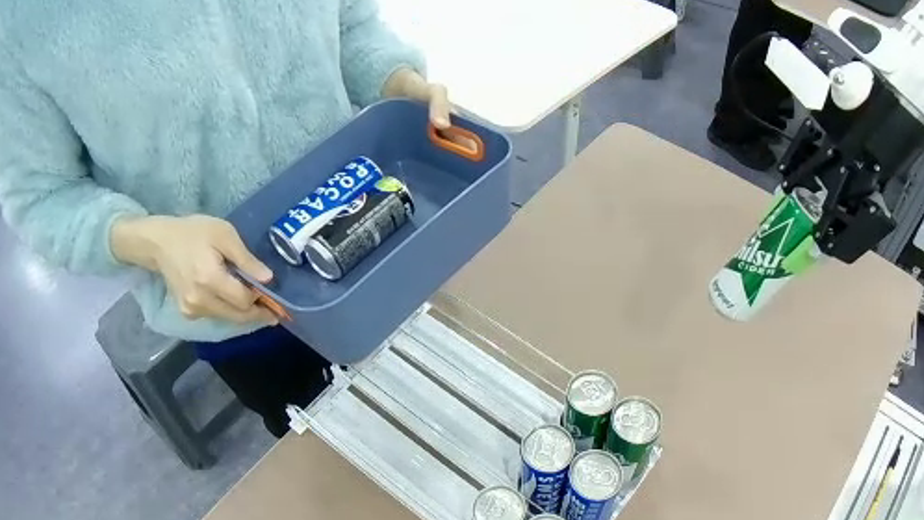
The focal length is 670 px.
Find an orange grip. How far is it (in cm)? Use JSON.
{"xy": [453, 138], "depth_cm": 69.8}
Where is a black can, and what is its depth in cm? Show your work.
Pixel: (346, 240)
Opposite edges: (313, 269), (407, 190)
Size in the image = sqrt((407 - 313)^2 + (269 - 190)^2) = 123 px
Actual size ≈ 12.3 cm
Depth = focal length * actual size / size in the image = 670 * 12.3 / 123 = 67.0 cm
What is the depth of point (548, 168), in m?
2.323
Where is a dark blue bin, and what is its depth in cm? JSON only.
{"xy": [349, 314], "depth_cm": 58.3}
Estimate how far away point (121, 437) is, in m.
1.763
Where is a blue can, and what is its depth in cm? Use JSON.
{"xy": [305, 220], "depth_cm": 64.6}
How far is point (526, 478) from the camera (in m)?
0.665
